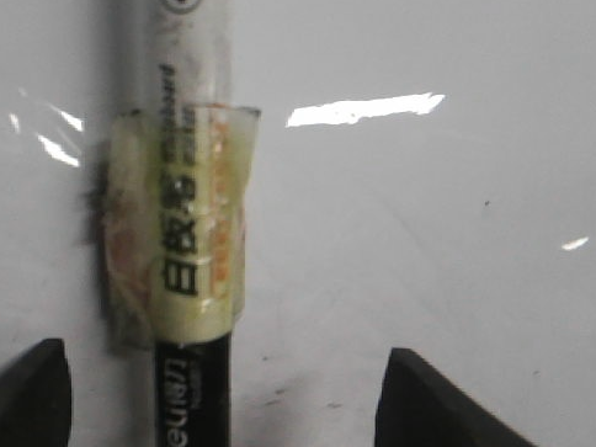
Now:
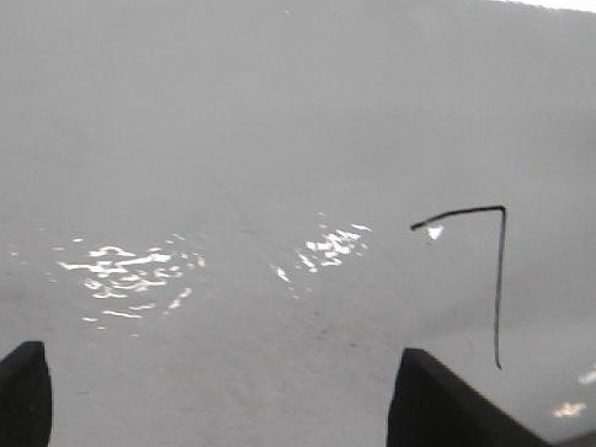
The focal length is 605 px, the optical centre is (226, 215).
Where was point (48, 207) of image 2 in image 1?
out of view
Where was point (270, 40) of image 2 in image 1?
out of view
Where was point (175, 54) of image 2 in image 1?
out of view
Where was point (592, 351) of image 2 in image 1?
out of view
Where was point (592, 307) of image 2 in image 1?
out of view
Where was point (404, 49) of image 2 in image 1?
out of view
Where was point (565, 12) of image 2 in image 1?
out of view
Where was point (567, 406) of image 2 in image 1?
out of view
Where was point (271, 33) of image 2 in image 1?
out of view
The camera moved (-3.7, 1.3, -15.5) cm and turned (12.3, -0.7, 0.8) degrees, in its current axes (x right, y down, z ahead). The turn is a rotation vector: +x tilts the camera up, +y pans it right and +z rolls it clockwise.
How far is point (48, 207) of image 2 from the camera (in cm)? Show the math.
Match in image 1: out of view, so can't triangulate
Depth by eye ≈ 22.9 cm
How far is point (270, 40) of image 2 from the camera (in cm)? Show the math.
Match in image 1: out of view, so can't triangulate
Depth by eye ≈ 26.8 cm
